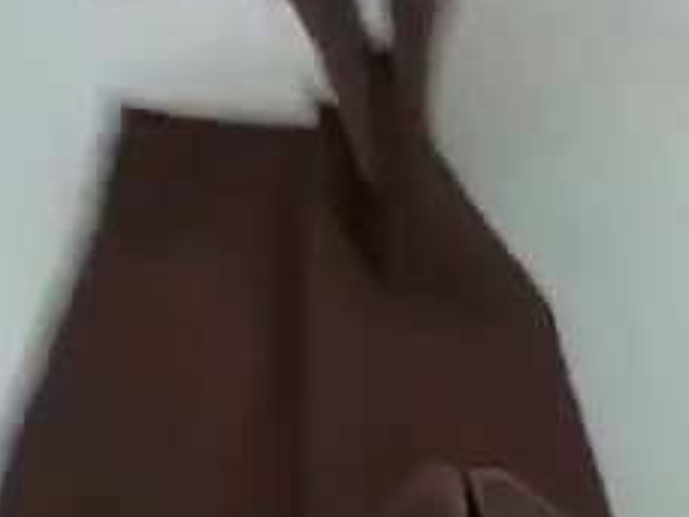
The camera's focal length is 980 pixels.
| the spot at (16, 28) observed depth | 0.397 meters |
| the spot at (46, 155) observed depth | 0.327 meters |
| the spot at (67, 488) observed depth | 0.222 meters |
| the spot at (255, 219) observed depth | 0.296 meters |
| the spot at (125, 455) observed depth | 0.230 meters |
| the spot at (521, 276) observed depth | 0.261 meters |
